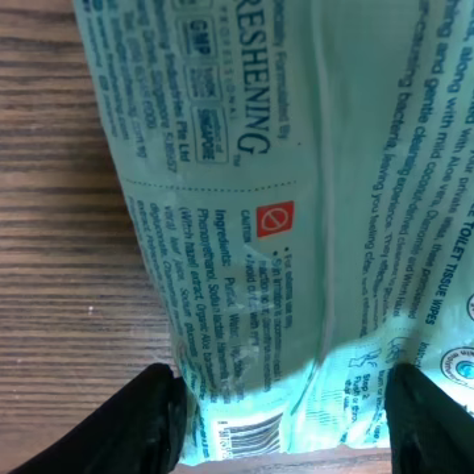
Prompt: Determine the left-right offset of the green packet from the fingertips. I need it in millimetres.
Response: Best guess: 2 millimetres to the left.

Prompt: How much up or down, in end-effector terms, separates the jaws' aim from the green packet? I need it in millimetres.
Response: Looks like 63 millimetres up.

